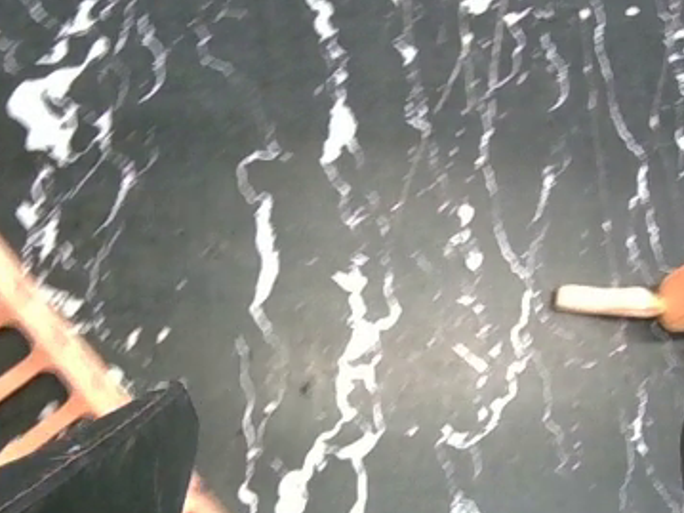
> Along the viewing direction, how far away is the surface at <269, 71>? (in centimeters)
38.8 cm
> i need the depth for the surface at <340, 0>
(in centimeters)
40.1 cm
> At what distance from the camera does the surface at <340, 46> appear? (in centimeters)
39.4 cm
